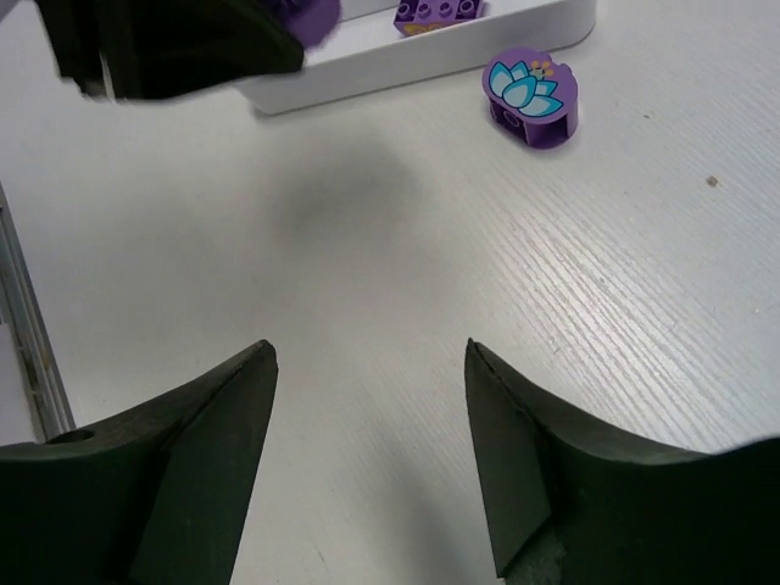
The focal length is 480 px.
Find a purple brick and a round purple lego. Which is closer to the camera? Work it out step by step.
Purple brick: pixel (410, 23), depth ≈ 34.3 cm
Round purple lego: pixel (531, 90), depth ≈ 28.5 cm
Compare the depths: 28.5 < 34.3
Answer: round purple lego
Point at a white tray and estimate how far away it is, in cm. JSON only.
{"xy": [367, 57], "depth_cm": 33.0}
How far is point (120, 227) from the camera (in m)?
0.440
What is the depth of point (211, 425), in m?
0.097
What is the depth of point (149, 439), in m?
0.075
